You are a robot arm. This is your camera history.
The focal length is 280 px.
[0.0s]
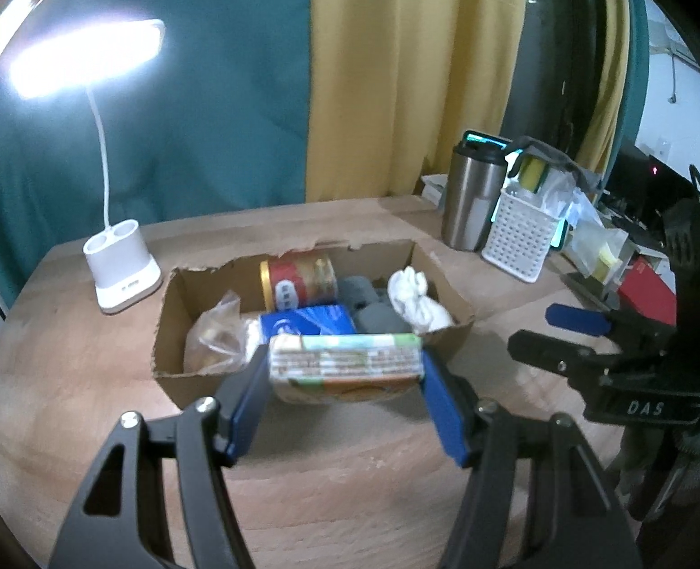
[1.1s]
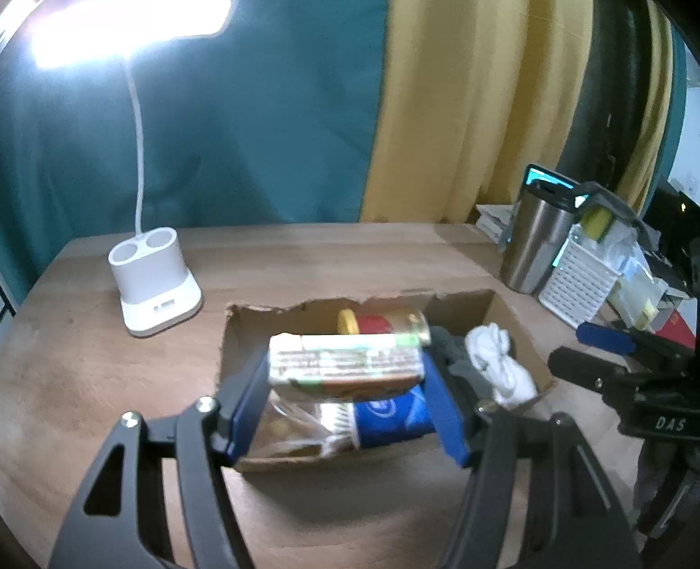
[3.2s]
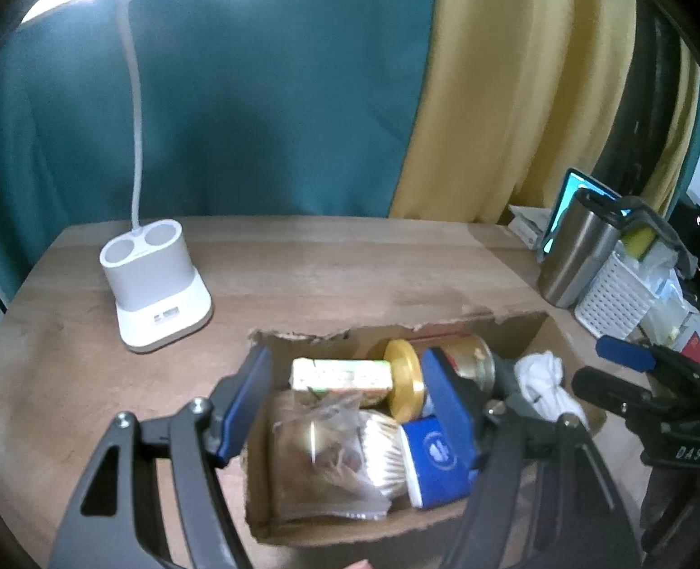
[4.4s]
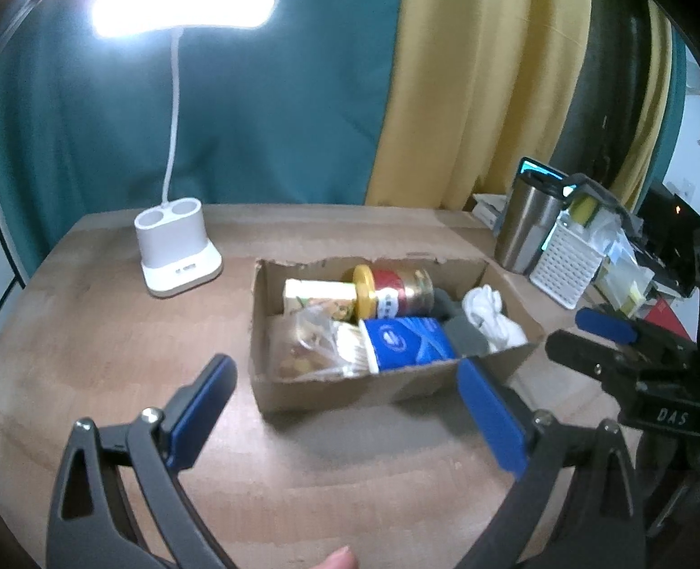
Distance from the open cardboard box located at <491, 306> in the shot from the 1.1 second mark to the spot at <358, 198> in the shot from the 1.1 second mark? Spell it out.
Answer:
twenty-nine centimetres
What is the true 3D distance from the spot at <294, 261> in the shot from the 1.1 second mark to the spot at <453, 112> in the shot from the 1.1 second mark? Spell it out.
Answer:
thirty-four centimetres
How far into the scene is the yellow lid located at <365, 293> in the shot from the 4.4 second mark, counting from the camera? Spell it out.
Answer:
twenty-three centimetres
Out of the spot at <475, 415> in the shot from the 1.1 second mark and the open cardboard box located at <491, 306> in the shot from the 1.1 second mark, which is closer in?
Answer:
the spot at <475, 415> in the shot from the 1.1 second mark
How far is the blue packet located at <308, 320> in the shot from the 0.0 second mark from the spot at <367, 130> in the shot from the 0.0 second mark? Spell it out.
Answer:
thirty-seven centimetres
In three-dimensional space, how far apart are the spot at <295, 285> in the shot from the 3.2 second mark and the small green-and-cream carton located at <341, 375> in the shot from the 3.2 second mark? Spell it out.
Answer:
fifteen centimetres
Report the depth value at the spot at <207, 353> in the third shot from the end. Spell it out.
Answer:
twenty-four centimetres
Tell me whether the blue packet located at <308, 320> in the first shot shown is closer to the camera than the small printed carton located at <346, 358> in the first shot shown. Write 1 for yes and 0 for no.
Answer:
0
